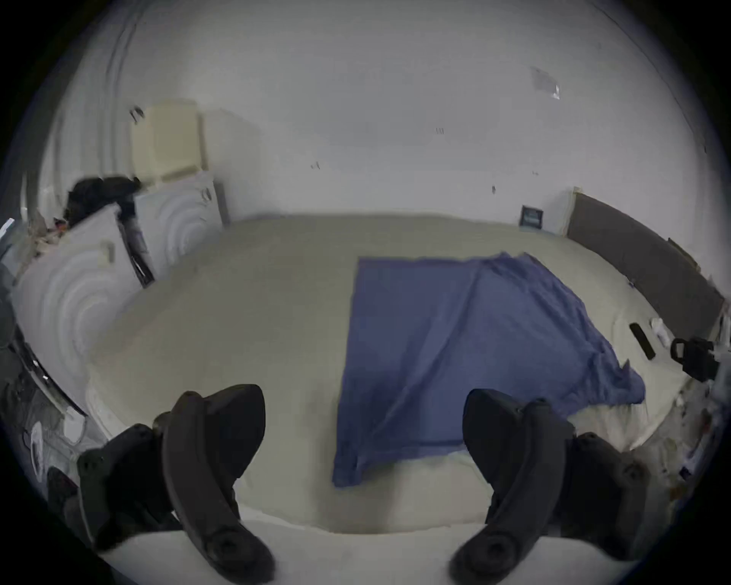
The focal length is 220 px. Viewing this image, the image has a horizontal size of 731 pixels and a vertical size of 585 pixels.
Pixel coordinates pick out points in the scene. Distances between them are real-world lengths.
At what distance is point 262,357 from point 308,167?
3.410 ft

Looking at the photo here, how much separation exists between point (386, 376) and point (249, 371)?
8.47 inches

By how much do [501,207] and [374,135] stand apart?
31.79 inches

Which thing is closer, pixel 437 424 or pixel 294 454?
pixel 294 454

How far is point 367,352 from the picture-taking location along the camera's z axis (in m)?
0.34

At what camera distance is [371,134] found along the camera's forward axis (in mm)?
888

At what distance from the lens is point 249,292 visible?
1.534 feet

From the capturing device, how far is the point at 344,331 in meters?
0.37

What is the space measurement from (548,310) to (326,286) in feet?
1.78

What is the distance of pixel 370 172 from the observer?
100.1 cm

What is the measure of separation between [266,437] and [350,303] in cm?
29.0

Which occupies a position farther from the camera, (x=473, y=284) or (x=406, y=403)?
(x=473, y=284)

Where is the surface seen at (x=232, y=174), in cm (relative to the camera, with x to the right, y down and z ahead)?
(-80.7, -71.7, 101.5)

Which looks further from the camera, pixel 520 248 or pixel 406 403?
pixel 520 248

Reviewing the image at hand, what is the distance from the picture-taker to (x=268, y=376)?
295mm

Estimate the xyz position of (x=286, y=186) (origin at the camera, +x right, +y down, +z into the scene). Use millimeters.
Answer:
(-446, -597, 1066)

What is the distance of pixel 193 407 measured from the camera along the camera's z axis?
49 mm

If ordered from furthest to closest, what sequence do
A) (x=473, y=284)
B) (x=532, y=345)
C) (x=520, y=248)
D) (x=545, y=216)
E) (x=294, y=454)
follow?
(x=545, y=216), (x=520, y=248), (x=473, y=284), (x=532, y=345), (x=294, y=454)

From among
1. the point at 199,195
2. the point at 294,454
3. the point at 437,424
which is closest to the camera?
the point at 294,454

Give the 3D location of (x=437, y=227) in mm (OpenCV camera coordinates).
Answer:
(307, -285, 876)

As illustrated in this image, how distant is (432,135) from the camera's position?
86.0 cm

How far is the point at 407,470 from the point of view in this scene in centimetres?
19.0

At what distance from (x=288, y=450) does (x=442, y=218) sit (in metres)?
1.09
